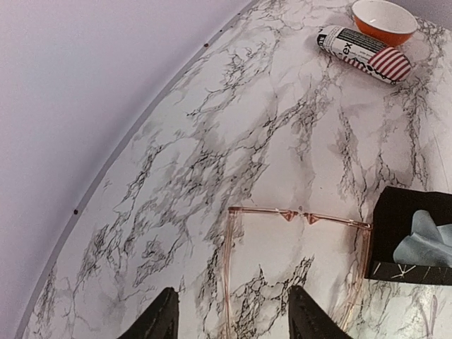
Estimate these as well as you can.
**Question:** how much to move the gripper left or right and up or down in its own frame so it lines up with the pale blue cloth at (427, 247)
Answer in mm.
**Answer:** 205 right / 58 down

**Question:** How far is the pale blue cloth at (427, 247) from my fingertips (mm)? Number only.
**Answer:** 225

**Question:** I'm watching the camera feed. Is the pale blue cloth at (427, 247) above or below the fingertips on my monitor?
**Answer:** above

